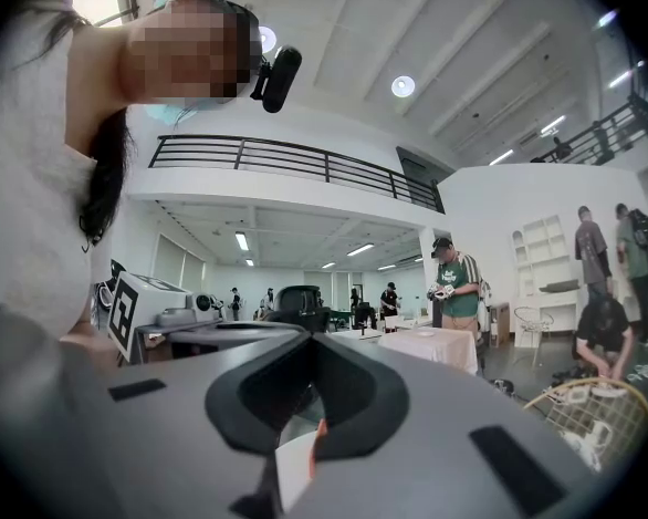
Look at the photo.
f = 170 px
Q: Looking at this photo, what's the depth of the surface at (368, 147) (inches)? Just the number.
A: 128.7
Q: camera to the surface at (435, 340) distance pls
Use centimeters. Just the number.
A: 117.1
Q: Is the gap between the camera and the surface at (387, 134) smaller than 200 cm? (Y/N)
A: N
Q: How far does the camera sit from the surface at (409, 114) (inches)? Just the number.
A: 135.2
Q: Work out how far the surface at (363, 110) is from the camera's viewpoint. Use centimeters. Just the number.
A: 332.4
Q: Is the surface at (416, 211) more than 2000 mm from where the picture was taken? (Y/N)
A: Y
